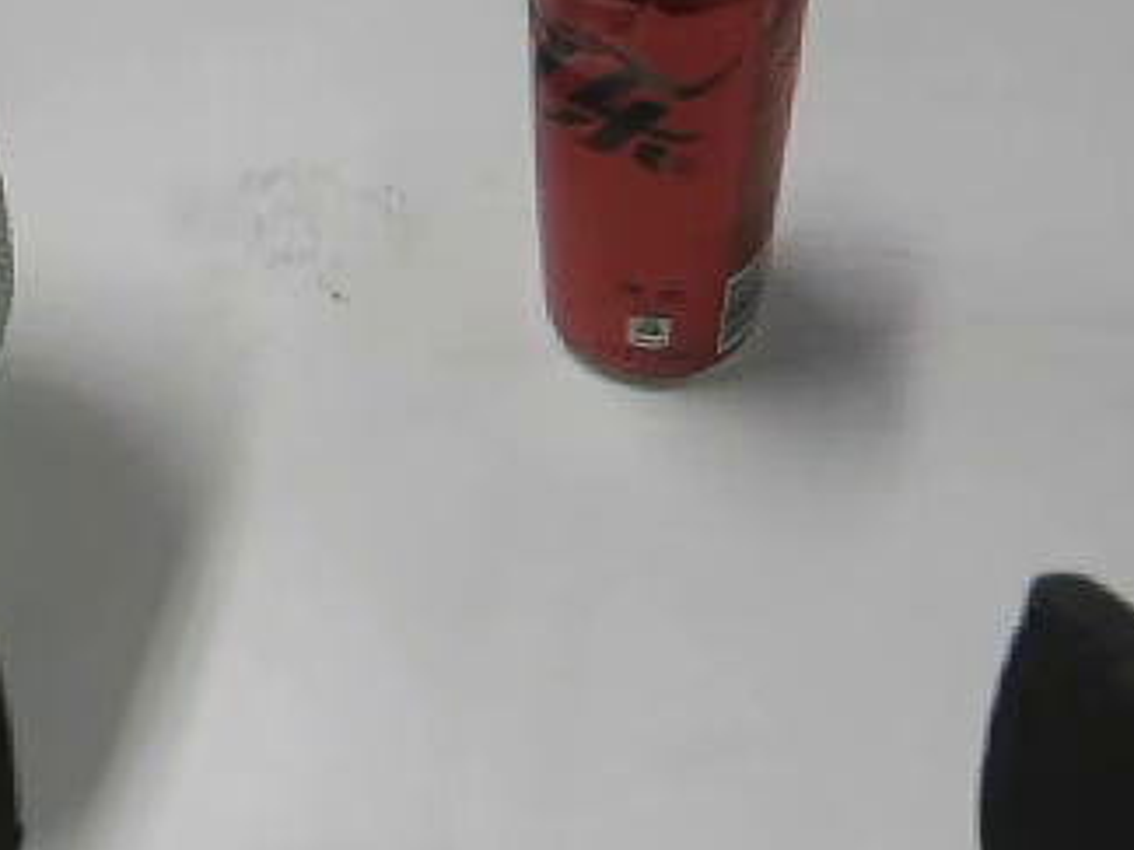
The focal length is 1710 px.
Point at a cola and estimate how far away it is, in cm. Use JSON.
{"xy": [666, 75], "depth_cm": 30.7}
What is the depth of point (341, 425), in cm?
40.0
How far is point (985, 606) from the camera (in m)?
0.372
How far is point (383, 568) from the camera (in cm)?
38.3
